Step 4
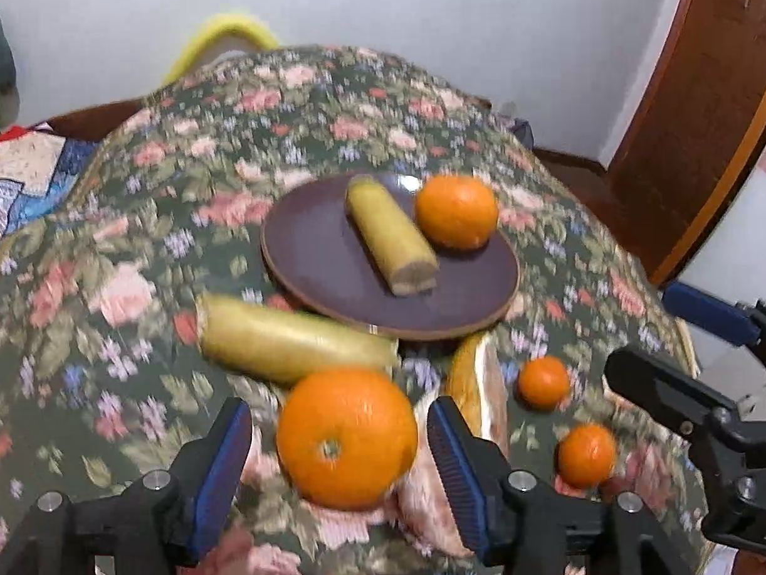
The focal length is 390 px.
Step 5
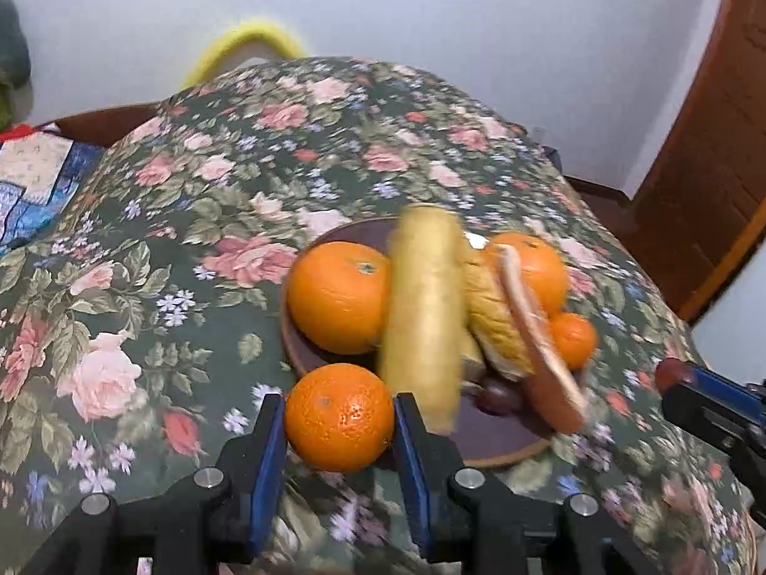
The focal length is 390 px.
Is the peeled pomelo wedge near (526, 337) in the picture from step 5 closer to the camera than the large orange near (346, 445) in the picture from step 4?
No
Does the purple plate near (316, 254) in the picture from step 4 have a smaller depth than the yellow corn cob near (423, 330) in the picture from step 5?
No
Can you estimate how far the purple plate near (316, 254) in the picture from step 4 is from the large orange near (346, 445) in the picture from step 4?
Approx. 15.7 centimetres
